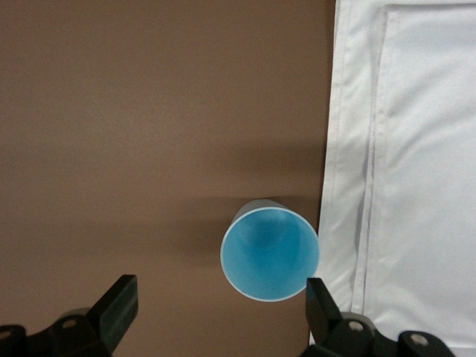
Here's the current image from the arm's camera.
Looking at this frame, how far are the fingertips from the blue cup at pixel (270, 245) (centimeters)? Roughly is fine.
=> 14cm
